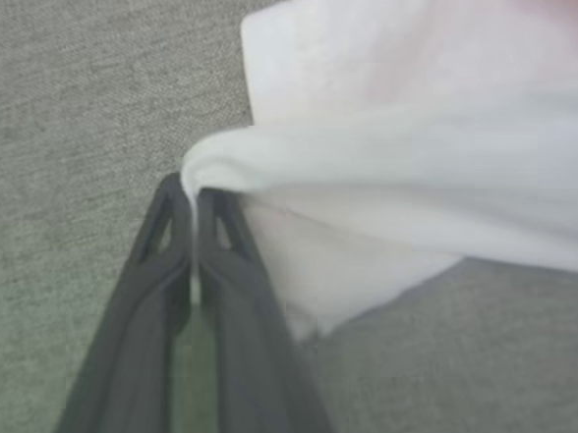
Q: Along the viewing direction, how far away is point (33, 0)?
A: 0.119 meters.
Q: i need the depth for point (475, 388)
A: 0.108 meters.
Q: What's the camera depth reading for point (109, 255)?
A: 0.107 meters.
Q: I'm wondering how far point (475, 388) is from point (313, 15).
A: 0.087 meters.
Q: what is distance of point (452, 361) to the camera
A: 0.108 meters.
